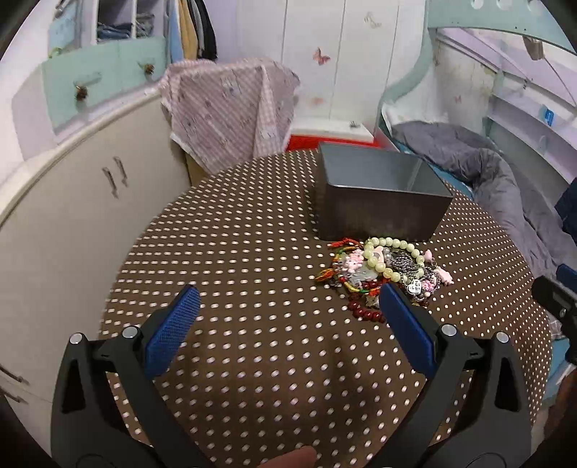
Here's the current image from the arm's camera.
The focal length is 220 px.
Question: Find out if the spot at pixel (308, 392) is farther than 20 cm from the camera
True or false?
Answer: false

Question: From this vantage point, how far off is the spot at pixel (465, 248)?
Answer: 22.3 cm

Question: Which of these is closer to the viewer: the spot at pixel (225, 88) or the spot at pixel (208, 329)?
Answer: the spot at pixel (208, 329)

Question: Estimate the distance from the camera to the spot at pixel (281, 253).
Answer: 21.3 cm

Question: What distance is the spot at pixel (102, 182) from the camera at?
Answer: 50.6 cm

